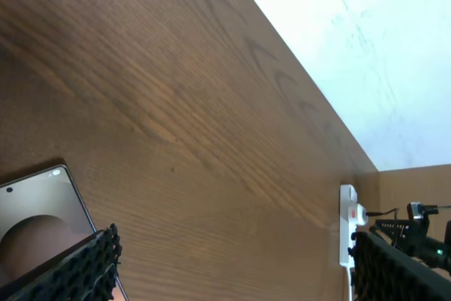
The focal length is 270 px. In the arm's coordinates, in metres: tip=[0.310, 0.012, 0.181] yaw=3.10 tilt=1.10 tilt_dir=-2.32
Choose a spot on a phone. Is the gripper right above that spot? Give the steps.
Phone: pixel (32, 216)
Spot straight below the gripper: (48, 236)
Offset right in the picture ≈ -0.015 m
Offset up in the picture ≈ 0.014 m
Picture right, in the arm's axes = (cos(yaw), sin(yaw)) = (cos(3.10), sin(3.10)) = (-0.999, 0.042)
Picture up, in the arm's axes = (-sin(yaw), cos(yaw)) = (-0.042, -0.999)
Move = offset right * picture right + offset up * picture up = -0.015 * (-0.999, 0.042) + 0.014 * (-0.042, -0.999) = (0.014, -0.015) m
Goal = tip + move = (0.310, 0.012) + (0.014, -0.015) = (0.324, -0.003) m
Length of the move = sqrt(0.014^2 + (-0.015)^2) = 0.021 m
Lined up (within 0.02 m)? 0.021 >= 0.02, so no
